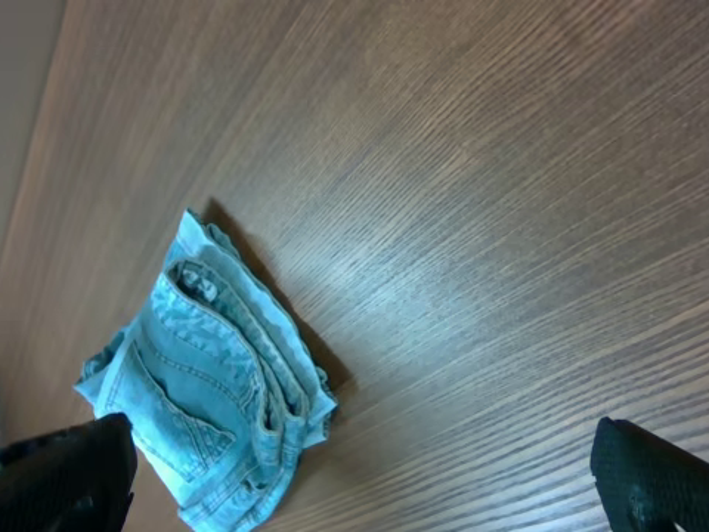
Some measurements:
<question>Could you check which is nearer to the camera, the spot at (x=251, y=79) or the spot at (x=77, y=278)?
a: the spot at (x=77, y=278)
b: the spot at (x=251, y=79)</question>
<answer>b: the spot at (x=251, y=79)</answer>
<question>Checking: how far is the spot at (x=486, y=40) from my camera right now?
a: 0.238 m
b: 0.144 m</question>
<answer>a: 0.238 m</answer>
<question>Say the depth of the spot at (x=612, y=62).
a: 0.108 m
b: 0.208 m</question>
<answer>b: 0.208 m</answer>
